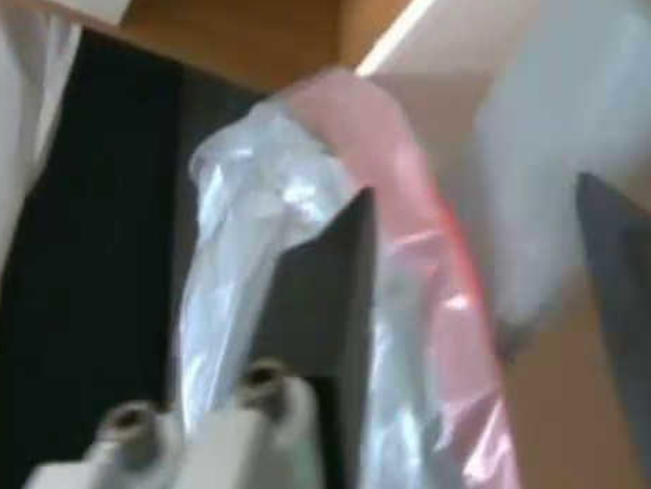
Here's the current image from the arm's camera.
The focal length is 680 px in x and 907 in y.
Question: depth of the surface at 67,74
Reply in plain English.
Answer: The surface at 67,74 lies at roughly 23.0in from the camera.

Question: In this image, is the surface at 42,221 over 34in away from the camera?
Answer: nope

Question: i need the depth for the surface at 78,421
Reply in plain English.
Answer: From the viewpoint of this photo, the surface at 78,421 is 21.3in away.

